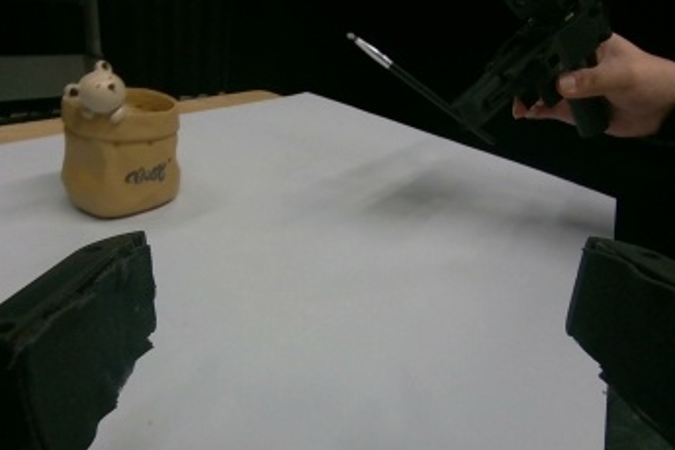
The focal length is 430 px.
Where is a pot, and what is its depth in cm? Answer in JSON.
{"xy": [122, 151], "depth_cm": 29.0}
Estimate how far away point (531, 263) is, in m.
0.370
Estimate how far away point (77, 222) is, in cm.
30.1
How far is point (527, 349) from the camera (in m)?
0.272
